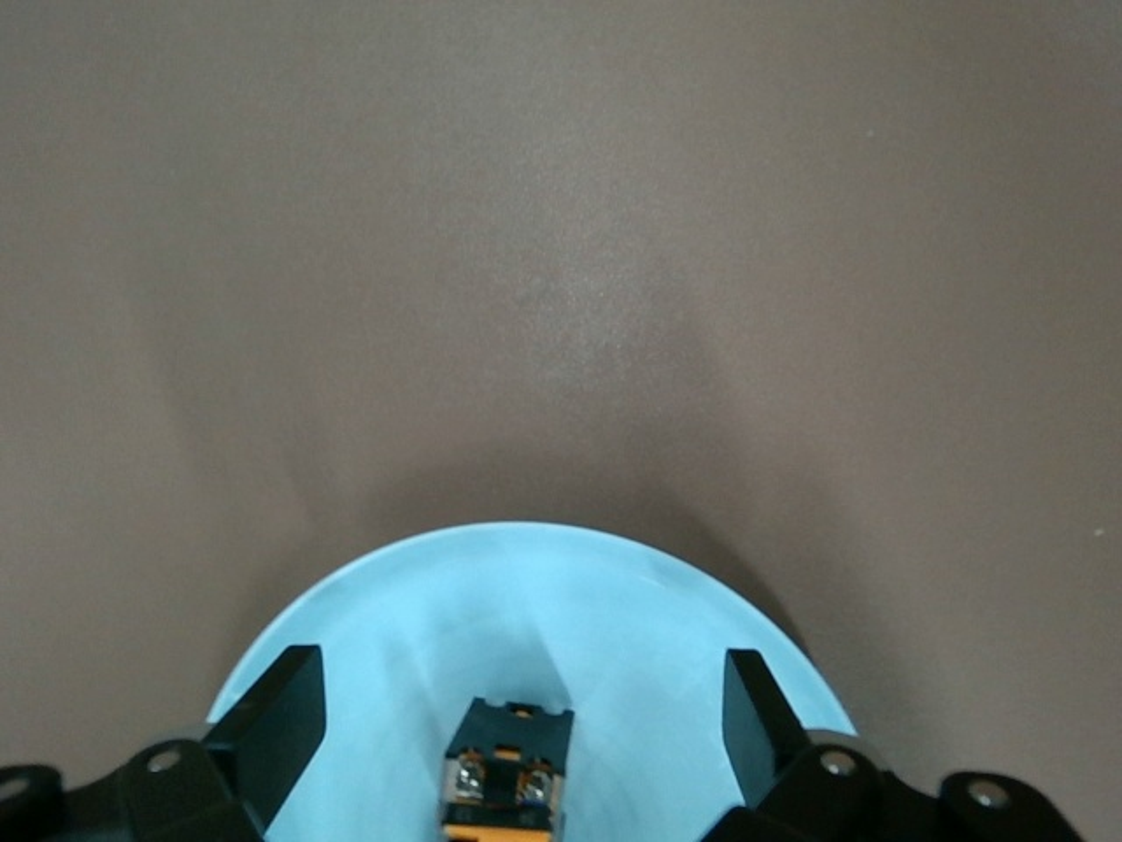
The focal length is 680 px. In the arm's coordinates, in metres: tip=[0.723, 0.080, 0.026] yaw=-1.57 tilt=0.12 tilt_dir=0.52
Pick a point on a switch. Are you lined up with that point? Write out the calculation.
Switch: pixel (511, 767)
Spot straight below the gripper: (534, 655)
Gap right in the picture ≈ -0.003 m
Gap up in the picture ≈ -0.020 m
Picture right, in the arm's axes = (cos(yaw), sin(yaw)) = (cos(-1.57), sin(-1.57)) = (0.001, -1.000)
Picture up, in the arm's axes = (-sin(yaw), cos(yaw)) = (1.000, 0.001)
Move = gap right × picture right + gap up × picture up = -0.003 × (0.001, -1.000) + (-0.020) × (1.000, 0.001) = (-0.020, 0.003) m
Goal = tip + move = (0.723, 0.080) + (-0.020, 0.003) = (0.703, 0.083) m
Distance to move = √((-0.020)² + 0.003²) = 0.02022 m
Lined up (within 0.02 m)? 0.02022 ≥ 0.02, so no
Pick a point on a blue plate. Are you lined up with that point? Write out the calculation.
Blue plate: pixel (526, 597)
Spot straight below the gripper: (534, 655)
Gap right in the picture ≈ -0.002 m
Gap up in the picture ≈ 0.016 m
Picture right, in the arm's axes = (cos(yaw), sin(yaw)) = (cos(-1.57), sin(-1.57)) = (0.001, -1.000)
Picture up, in the arm's axes = (-sin(yaw), cos(yaw)) = (1.000, 0.001)
Move = gap right × picture right + gap up × picture up = -0.002 × (0.001, -1.000) + 0.016 × (1.000, 0.001) = (0.016, 0.002) m
Goal = tip + move = (0.723, 0.080) + (0.016, 0.002) = (0.739, 0.082) m
Distance to move = √(0.016² + 0.002²) = 0.016 m
Lined up (within 0.02 m)? 0.016 < 0.02, so yes
